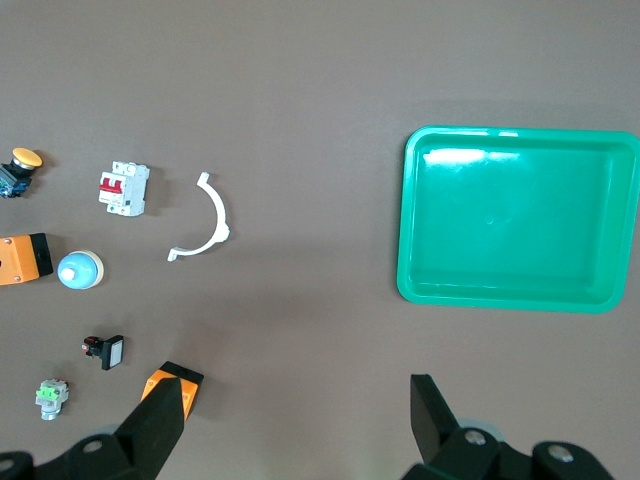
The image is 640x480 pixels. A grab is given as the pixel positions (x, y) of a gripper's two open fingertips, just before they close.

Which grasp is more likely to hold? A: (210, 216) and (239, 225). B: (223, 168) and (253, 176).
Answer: A

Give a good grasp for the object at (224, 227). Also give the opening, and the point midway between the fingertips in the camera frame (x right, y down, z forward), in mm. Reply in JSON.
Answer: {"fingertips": [[212, 227], [234, 237]], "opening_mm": 39, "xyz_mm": [-157, -14, 615]}

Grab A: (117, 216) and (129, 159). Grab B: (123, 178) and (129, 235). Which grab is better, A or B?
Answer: A

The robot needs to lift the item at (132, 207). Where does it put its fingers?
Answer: [[98, 173], [147, 204]]

